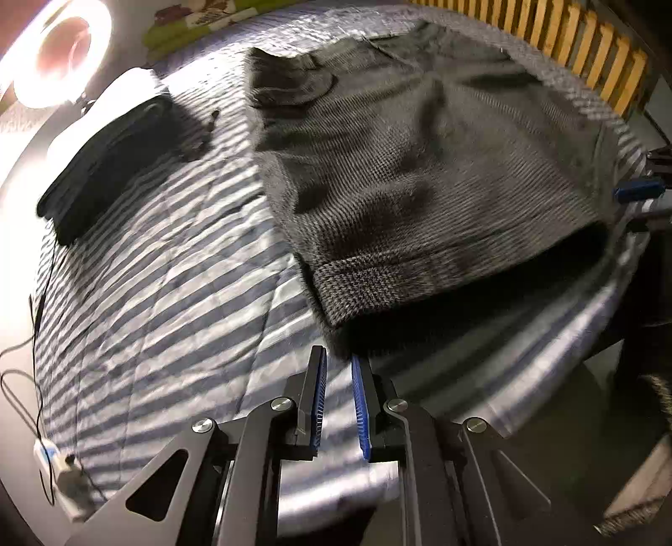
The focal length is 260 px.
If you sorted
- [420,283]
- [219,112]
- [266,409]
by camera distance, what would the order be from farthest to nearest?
1. [219,112]
2. [420,283]
3. [266,409]

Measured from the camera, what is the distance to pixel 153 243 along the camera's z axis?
218 mm

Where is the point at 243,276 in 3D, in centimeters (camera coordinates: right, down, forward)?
(-7.2, -0.5, 18.9)

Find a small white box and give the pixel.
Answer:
(52,455)

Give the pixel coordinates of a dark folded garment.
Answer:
(109, 160)

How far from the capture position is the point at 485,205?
13.7cm

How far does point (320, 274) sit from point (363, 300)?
2.3 centimetres

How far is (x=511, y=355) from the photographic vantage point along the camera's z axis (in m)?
0.137

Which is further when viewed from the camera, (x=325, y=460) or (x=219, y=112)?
(x=219, y=112)

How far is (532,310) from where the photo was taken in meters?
0.144

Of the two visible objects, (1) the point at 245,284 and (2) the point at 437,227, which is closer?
(2) the point at 437,227

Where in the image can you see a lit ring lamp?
(55, 51)

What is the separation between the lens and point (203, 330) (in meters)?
0.179

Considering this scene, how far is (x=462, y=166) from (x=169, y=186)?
0.307 metres

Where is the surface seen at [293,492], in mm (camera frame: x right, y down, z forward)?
(-29, 140, 128)

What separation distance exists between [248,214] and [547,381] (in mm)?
269

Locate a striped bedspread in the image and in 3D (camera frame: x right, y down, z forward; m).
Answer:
(168,261), at (-0.160, -0.020, 0.206)

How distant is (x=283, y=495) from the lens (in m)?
0.128

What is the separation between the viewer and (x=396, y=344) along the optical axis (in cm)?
15.0

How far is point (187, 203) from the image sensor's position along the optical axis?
22.7cm

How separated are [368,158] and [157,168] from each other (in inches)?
11.33
